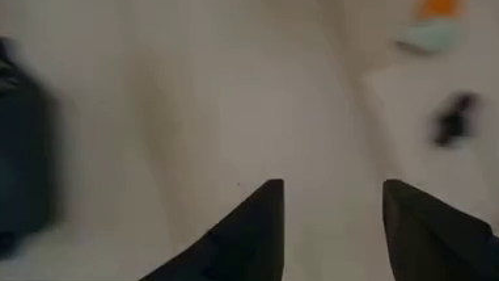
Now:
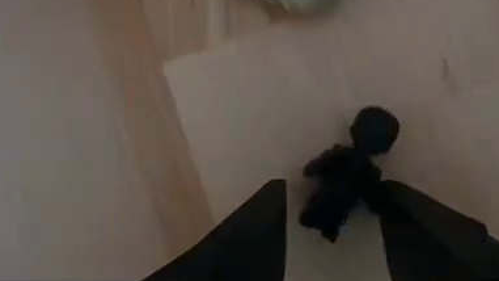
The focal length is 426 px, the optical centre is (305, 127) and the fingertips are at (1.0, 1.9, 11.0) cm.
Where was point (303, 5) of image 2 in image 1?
[431, 50]
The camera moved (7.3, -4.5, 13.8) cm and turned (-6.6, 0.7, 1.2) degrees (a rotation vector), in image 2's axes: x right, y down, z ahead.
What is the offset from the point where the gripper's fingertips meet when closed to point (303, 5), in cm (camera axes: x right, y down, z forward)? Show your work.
Same point in image 1: (431, 50)
Lens distortion: small
Without the rotation = (431, 50) rotated by (6.6, -0.7, -1.2) degrees = (427, -4)
Parallax in x = 427 - 303 = 124 px
Pixels from centre = 427 - 305 = 122 px
Depth = (focal length * move right - pixels from centre * move ahead) / parallax = (426 * 7.3 - 122 * 13.8) / 124 = (3109.8 - 1683.6) / 124 = 1426.2 / 124 = 11.5 cm
Right of the camera = (x - centre x) * depth / focal length = (303 - 305) * 11.5 / 426 = -0.1 cm
Down from the camera = (y - centre y) * depth / focal length = (5 - 127) * 11.5 / 426 = -3.3 cm
From the fingertips = (right, down, depth) - fingertips = (-0.1, -3.3, 11.5) - (1.0, 1.9, 11.0) = (-1.1, -5.2, 0.5) cm
Between the fingers? no
